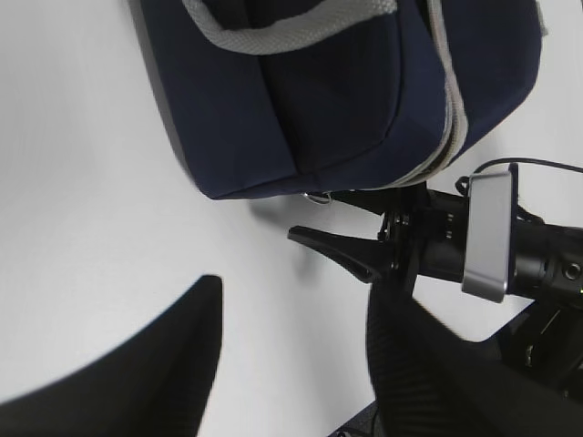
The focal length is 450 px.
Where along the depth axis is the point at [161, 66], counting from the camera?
30.9 cm.
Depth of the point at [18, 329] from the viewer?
27.5 cm.
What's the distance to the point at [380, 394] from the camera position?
11.6 cm.
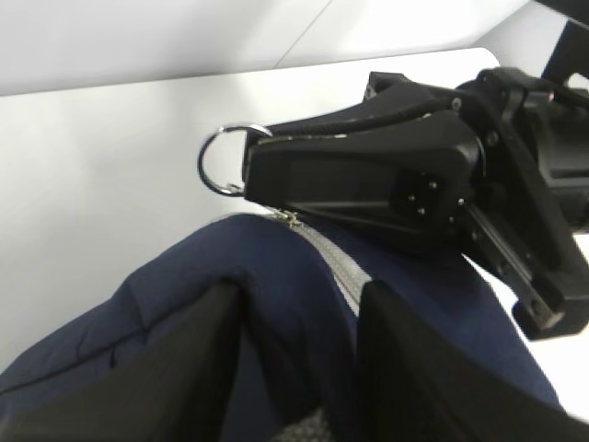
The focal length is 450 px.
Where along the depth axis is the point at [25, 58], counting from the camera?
27.0 cm.
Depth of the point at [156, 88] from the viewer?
33.8 cm.
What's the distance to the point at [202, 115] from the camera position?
35.1 cm.
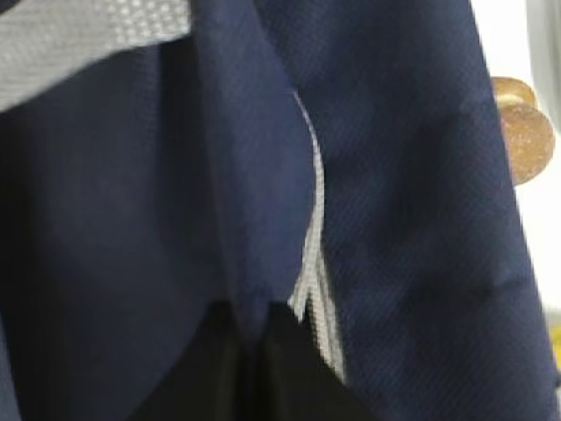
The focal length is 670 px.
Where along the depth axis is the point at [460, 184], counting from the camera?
13.3 cm.
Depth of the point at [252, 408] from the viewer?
10.0 cm.
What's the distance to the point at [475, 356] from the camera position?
13.5 cm.
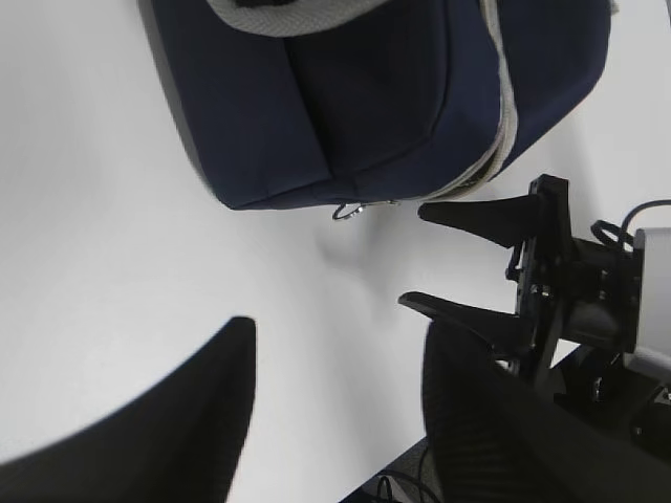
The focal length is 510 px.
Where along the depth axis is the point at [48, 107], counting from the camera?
28.8 cm.
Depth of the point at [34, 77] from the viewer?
28.5 cm.
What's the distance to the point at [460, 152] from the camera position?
21.4 cm.
